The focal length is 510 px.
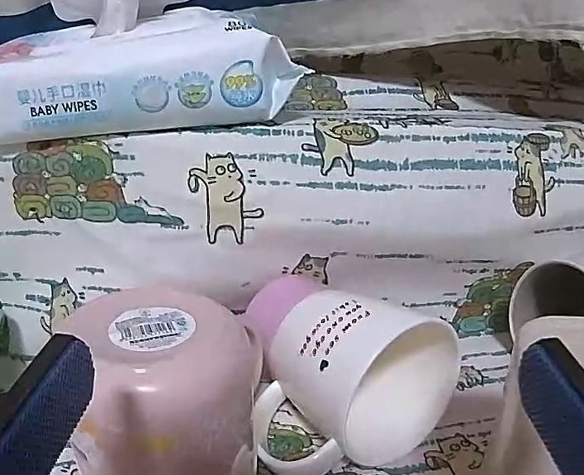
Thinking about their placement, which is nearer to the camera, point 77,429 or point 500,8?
point 77,429

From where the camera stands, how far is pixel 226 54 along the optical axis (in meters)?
0.265

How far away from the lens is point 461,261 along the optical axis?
0.322 meters

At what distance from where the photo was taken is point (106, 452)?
0.548 ft

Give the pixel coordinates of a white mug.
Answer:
(363, 385)

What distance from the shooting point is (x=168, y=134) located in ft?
0.923

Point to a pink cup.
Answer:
(169, 401)

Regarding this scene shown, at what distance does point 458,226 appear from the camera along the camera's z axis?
306mm

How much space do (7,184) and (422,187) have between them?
0.256m

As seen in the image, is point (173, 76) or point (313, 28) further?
point (313, 28)

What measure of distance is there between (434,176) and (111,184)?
194 mm

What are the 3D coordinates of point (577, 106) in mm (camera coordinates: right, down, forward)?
(254, -111, 389)

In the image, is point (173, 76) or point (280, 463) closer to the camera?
point (280, 463)

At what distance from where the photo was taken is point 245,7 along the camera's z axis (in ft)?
1.129

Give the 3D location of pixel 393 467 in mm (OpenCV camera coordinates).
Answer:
(50, 117, 235)

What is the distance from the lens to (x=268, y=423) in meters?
0.262

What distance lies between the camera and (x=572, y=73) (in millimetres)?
458

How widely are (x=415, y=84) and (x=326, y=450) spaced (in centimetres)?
29.4

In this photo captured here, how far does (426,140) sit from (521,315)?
0.450 feet
